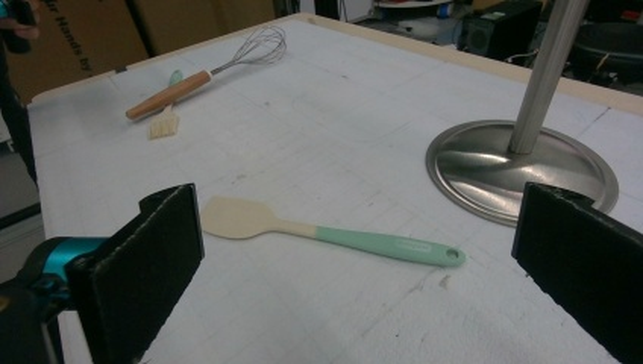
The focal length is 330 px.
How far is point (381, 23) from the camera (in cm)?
263.9
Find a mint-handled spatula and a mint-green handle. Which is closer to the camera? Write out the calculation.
Mint-handled spatula: pixel (235, 217), depth ≈ 27.5 cm
Mint-green handle: pixel (416, 251), depth ≈ 22.5 cm
Depths: 22.5 < 27.5
Closer to the camera: mint-green handle
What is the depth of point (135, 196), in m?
0.310
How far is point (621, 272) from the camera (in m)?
0.061
